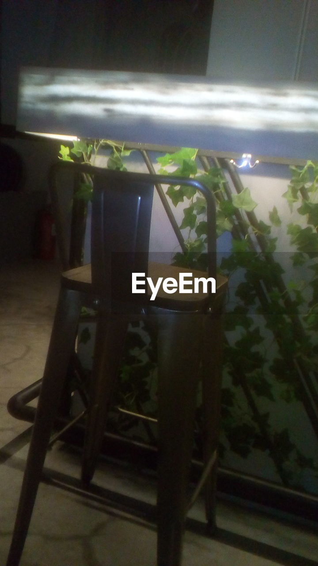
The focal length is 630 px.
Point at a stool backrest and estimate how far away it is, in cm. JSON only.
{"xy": [128, 227], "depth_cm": 131.6}
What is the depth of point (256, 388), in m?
1.835
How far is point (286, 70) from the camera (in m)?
1.795
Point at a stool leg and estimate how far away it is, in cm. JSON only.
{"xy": [212, 407], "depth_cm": 158.7}
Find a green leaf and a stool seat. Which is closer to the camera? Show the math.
Green leaf: at (177, 156), depth ≈ 169.2 cm
Stool seat: at (162, 297), depth ≈ 137.7 cm
Comparison: 137.7 < 169.2
Closer to the camera: stool seat
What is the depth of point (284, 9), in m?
1.768
